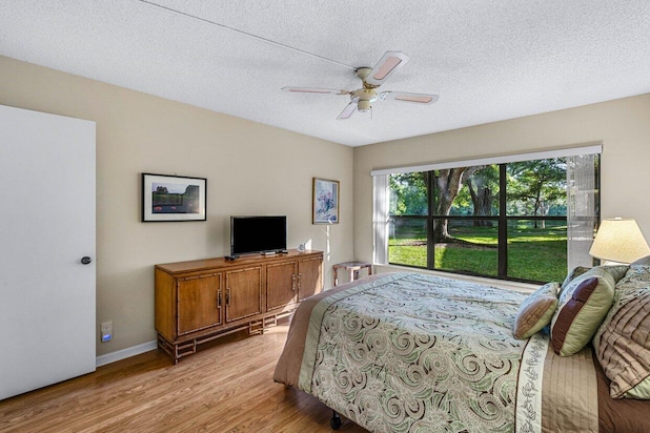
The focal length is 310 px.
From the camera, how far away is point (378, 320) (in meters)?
1.96

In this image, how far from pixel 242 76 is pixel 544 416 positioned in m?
2.89

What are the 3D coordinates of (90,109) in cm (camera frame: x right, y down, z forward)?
(-204, -93, 272)

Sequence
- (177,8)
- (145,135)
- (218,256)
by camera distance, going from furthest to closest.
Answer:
1. (218,256)
2. (145,135)
3. (177,8)

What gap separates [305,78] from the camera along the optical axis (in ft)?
8.54

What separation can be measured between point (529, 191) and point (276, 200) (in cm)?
332

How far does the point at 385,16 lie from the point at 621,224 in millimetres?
2546

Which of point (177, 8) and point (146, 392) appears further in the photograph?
point (146, 392)

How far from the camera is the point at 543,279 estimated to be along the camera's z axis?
12.8 ft

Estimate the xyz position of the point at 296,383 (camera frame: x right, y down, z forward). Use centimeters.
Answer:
(-20, 116, 215)

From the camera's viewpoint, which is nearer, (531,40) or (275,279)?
(531,40)

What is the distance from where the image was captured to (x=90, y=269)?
258 cm

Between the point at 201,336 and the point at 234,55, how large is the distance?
2.52 m

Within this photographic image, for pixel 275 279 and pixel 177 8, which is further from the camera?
pixel 275 279

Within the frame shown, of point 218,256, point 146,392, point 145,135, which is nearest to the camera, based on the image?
point 146,392

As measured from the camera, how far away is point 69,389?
7.83 ft

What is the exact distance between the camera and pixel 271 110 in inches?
136

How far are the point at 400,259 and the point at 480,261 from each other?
46.1 inches

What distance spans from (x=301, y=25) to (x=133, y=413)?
109 inches

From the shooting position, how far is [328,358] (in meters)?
2.04

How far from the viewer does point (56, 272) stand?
2.43 m

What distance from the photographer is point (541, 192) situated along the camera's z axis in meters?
3.93

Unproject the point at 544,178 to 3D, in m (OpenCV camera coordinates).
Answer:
(2.82, -0.49, 3.95)
